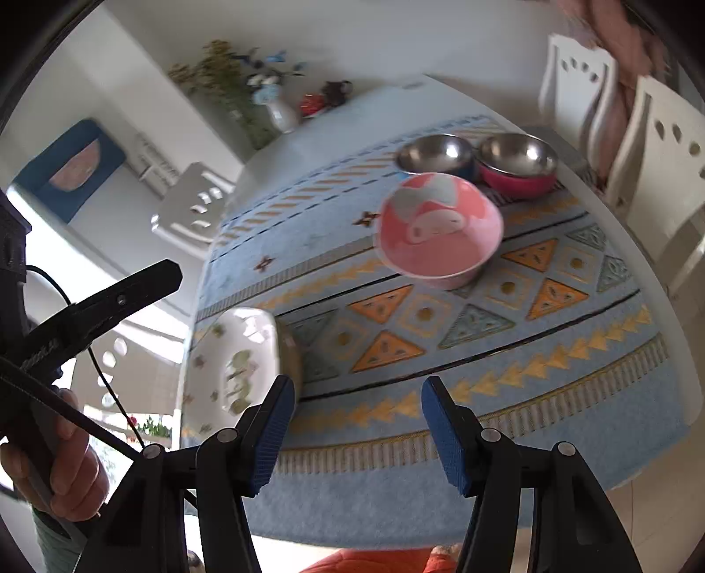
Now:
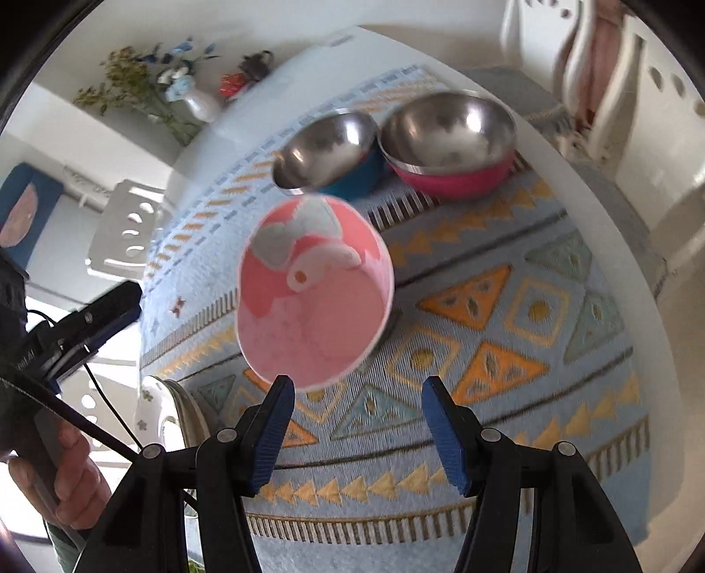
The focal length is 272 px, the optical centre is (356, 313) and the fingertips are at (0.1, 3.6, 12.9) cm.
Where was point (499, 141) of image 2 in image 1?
[547, 166]
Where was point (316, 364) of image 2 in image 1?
[424, 292]
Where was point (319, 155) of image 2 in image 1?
[429, 158]
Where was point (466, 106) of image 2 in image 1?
[527, 144]
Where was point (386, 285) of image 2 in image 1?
[489, 237]
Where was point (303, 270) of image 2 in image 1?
[420, 228]
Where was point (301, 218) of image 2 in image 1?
[430, 188]
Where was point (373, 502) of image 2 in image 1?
[476, 402]
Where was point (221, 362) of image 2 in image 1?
[320, 301]
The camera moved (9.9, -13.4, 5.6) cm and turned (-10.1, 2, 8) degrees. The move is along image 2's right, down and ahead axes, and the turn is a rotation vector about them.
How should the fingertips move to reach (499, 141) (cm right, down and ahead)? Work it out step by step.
Match in image 1: (547, 166)
Lens distortion: too large to triangulate
Depth by eye ≈ 16.6 cm
Right of the camera ≈ 11.7 cm
Down from the camera ≈ -14.0 cm
From the fingertips = (right, down, depth) − fingertips = (11.7, -14.0, 16.6) − (0.1, 3.6, 12.9) = (11.6, -17.6, 3.7) cm
Would the fingertips close on that exact spot? no
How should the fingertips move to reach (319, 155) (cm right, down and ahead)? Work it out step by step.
Match in image 1: (429, 158)
Lens distortion: too large to triangulate
Depth by eye ≈ 26.1 cm
Right of the camera ≈ -4.0 cm
Down from the camera ≈ -17.3 cm
From the fingertips = (right, down, depth) − fingertips = (-4.0, -17.3, 26.1) − (0.1, 3.6, 12.9) = (-4.1, -20.9, 13.2) cm
Would the fingertips close on that exact spot? no
